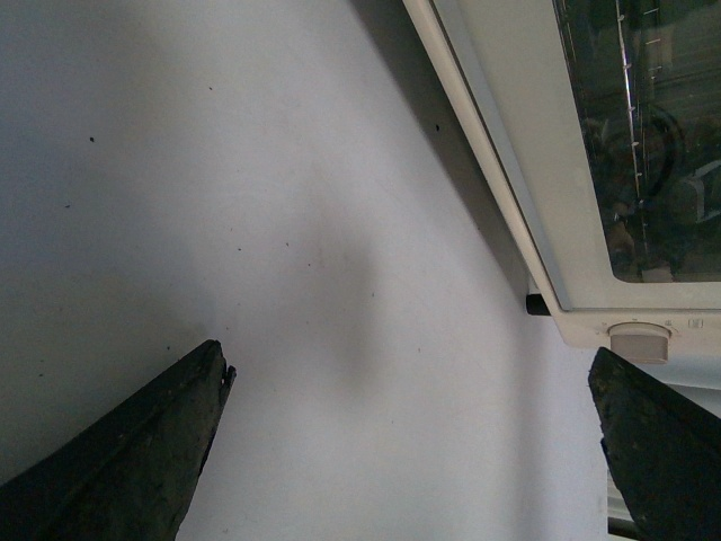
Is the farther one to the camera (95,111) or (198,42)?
(198,42)

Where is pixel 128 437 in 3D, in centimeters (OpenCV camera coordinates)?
(-3.5, 2.4, 6.8)

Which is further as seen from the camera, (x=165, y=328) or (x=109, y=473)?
(x=165, y=328)

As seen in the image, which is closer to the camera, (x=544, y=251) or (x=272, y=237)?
(x=272, y=237)

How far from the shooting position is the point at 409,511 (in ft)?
0.615

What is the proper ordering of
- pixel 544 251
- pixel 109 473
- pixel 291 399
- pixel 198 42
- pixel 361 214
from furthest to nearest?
pixel 544 251 → pixel 361 214 → pixel 291 399 → pixel 198 42 → pixel 109 473

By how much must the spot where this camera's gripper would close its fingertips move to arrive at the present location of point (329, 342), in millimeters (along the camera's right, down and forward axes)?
(-20, 3, 46)

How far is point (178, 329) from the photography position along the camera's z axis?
0.330 ft

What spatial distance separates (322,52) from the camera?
6.05 inches

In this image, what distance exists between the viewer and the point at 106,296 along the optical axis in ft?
0.290

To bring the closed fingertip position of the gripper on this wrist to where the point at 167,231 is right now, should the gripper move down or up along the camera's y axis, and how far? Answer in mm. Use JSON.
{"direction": "up", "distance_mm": 29}

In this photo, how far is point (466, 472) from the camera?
9.60 inches

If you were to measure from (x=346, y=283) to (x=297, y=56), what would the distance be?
2.96 inches

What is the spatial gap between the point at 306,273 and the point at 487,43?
0.328 feet

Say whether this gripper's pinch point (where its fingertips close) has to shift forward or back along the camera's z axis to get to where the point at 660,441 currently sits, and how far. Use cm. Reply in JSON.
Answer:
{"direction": "back", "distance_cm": 2.5}

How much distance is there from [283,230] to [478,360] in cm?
17.7

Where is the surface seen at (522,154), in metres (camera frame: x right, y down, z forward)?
(0.069, -0.052, 0.192)

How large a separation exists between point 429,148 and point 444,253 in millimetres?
53

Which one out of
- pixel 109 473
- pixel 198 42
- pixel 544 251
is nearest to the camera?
pixel 109 473

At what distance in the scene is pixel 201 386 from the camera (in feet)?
0.277

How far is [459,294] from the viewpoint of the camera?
0.816 ft

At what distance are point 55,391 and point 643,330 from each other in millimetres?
313

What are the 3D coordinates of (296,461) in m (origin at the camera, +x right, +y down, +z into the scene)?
(-0.019, 0.054, 0.131)

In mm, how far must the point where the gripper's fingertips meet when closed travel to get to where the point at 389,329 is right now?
80

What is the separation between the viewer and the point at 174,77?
10.3cm

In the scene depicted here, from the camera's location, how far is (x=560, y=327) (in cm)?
31.4

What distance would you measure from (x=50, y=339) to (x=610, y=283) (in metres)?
0.268
